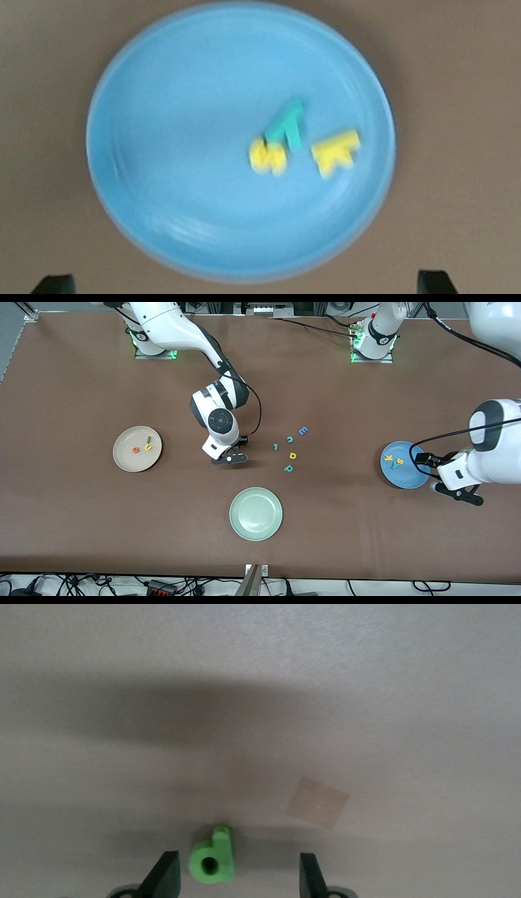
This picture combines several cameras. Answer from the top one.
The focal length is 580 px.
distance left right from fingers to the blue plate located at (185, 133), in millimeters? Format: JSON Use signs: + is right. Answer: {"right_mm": -57}
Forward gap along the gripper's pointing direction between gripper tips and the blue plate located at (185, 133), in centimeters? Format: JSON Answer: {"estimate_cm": 22.2}
